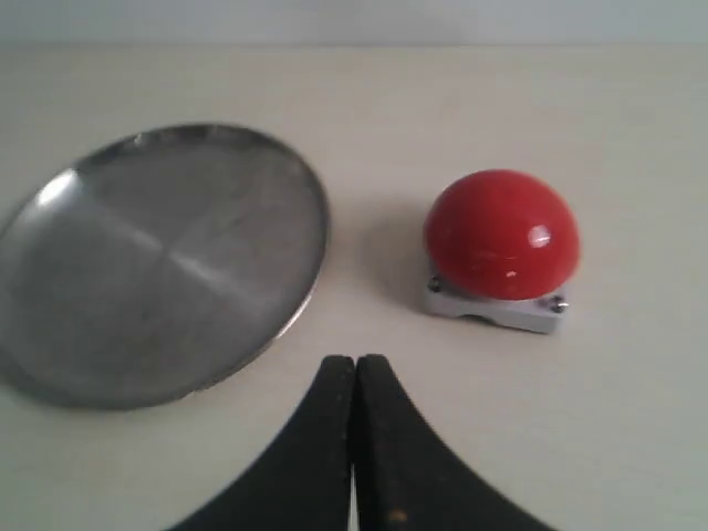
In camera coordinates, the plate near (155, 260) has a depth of 16 in.
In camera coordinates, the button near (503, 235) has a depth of 12 in.
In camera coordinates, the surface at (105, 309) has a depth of 15 in.
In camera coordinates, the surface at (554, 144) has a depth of 17 in.
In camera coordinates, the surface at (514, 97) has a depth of 19 in.
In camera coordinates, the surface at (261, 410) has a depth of 13 in.
